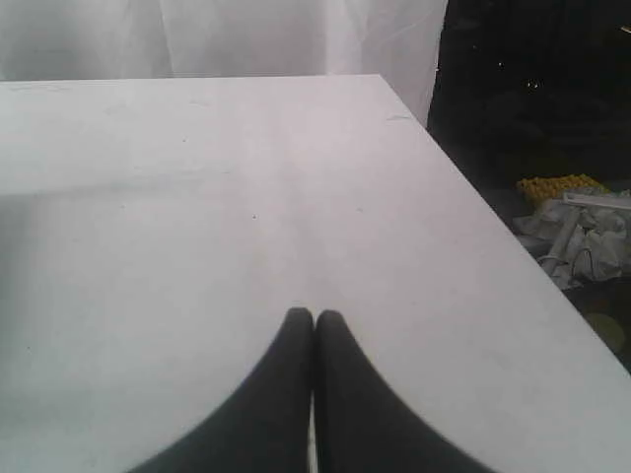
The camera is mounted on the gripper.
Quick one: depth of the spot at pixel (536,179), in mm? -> 2554 millimetres.
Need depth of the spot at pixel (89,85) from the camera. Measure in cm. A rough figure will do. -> 68 centimetres.
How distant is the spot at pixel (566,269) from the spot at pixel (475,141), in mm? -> 1234 millimetres.
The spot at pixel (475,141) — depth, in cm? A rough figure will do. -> 266 centimetres.
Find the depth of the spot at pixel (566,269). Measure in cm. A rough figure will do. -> 158 centimetres.
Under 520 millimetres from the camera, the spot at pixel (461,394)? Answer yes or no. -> Yes.
